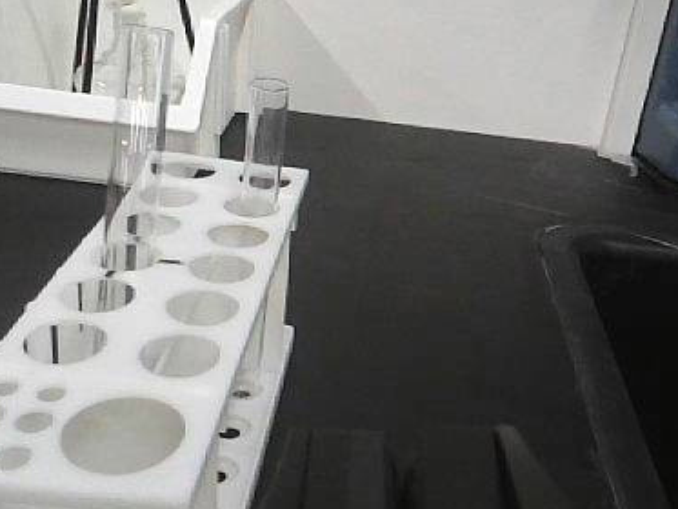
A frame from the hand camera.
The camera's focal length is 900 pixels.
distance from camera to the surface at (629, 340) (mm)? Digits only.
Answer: 629
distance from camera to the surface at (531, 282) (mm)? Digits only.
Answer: 550
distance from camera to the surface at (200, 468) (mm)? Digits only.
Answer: 230
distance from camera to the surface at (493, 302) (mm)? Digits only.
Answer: 523
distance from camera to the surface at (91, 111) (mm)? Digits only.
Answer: 575
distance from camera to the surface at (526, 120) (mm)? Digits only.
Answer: 790
